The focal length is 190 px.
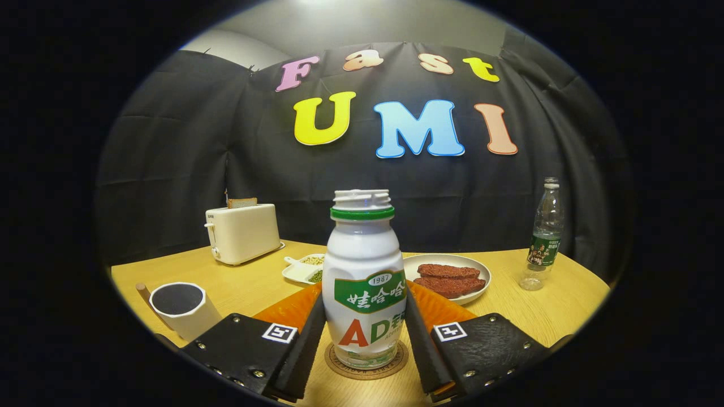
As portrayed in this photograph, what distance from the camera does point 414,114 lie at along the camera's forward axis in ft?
1.902

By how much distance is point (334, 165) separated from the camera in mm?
663

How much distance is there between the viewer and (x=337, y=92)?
630 mm

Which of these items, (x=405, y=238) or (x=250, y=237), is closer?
(x=250, y=237)

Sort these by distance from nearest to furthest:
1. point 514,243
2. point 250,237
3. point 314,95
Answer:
1. point 250,237
2. point 514,243
3. point 314,95

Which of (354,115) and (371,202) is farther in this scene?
(354,115)

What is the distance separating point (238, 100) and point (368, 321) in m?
1.298

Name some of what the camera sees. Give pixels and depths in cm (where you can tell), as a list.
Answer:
- white faceted cup (182, 308)
- orange mat (294, 308): 9.4 cm
- round brown woven coaster (368, 373)
- wooden worktop (543, 316)

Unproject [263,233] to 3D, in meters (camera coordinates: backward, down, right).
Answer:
(-0.467, 0.072, -0.288)

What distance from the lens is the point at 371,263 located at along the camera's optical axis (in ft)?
0.311

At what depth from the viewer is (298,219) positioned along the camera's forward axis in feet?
2.345

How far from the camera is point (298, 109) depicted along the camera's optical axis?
2.203 ft

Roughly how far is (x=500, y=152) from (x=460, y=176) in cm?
21.4

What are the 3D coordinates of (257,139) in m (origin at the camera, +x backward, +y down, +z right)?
(-0.727, -0.396, -0.526)

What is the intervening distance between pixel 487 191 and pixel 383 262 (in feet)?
2.088

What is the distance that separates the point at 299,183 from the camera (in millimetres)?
698

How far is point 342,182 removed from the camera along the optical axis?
66.3 cm

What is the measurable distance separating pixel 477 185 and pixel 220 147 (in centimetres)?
119.5
